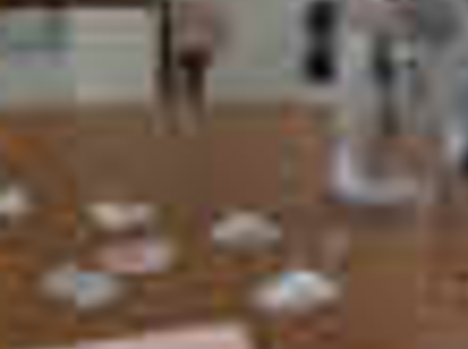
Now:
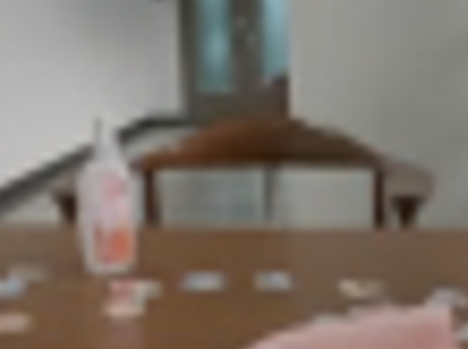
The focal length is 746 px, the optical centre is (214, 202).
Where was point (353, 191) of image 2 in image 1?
[134, 36]
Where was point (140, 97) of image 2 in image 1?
out of view
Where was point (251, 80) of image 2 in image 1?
out of view
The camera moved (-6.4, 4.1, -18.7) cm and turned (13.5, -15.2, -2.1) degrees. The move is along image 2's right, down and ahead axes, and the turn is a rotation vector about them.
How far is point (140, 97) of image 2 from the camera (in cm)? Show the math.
Match in image 1: out of view, so can't triangulate
Depth ≈ 690.3 cm
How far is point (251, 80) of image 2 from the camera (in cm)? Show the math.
Match in image 1: out of view, so can't triangulate
Depth ≈ 704.8 cm
